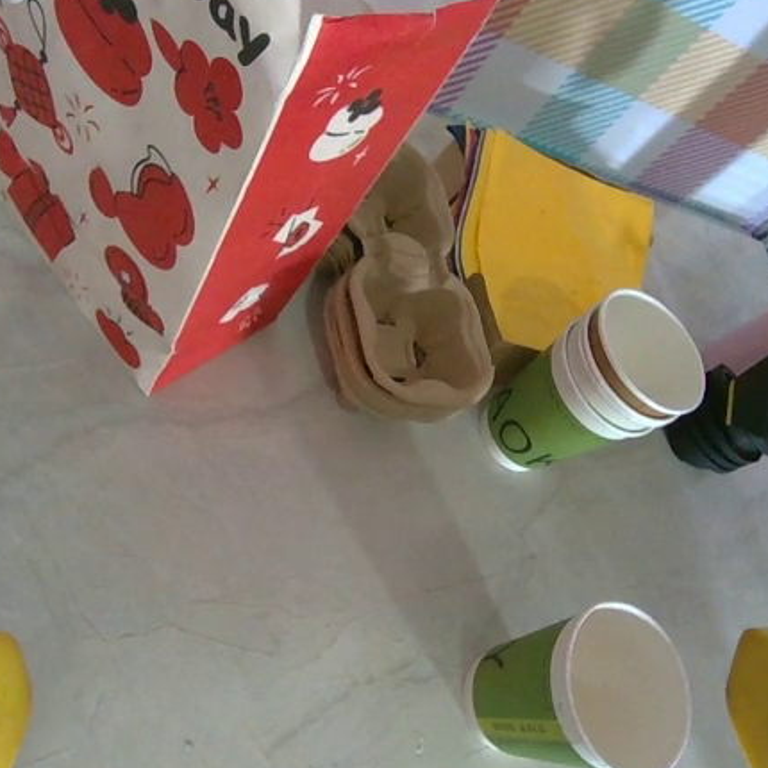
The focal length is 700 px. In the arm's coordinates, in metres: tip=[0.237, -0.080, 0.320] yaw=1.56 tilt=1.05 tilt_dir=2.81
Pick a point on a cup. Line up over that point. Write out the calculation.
Cup: at (588, 692)
Spot straight below the gripper: (59, 761)
Gap right in the picture ≈ 0.274 m
Gap up in the picture ≈ 0.037 m
Picture right, in the arm's axes = (cos(yaw), sin(yaw)) = (cos(1.56), sin(1.56)) = (0.011, 1.000)
Picture up, in the arm's axes = (-sin(yaw), cos(yaw)) = (-1.000, 0.011)
Move = gap right × picture right + gap up × picture up = 0.274 × (0.011, 1.000) + 0.037 × (-1.000, 0.011) = (-0.034, 0.274) m
Target = tip + move = (0.237, -0.080) + (-0.034, 0.274) = (0.203, 0.194) m
Length of the move = √((-0.034)² + 0.274²) = 0.276 m
Already lined up (within 0.02 m)? 0.276 ≥ 0.02, so no
